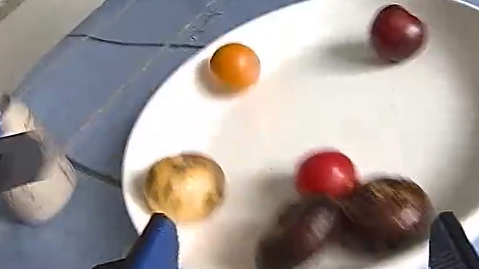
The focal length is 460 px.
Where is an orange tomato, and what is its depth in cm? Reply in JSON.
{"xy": [233, 64], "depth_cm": 33.2}
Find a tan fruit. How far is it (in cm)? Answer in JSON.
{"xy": [183, 186], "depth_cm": 23.2}
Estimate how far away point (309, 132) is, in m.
0.297
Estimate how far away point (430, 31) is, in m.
0.322
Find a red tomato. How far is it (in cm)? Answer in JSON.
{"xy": [325, 173], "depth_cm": 22.6}
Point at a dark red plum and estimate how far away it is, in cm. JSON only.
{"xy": [399, 34], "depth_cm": 30.4}
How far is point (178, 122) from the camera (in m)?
0.323
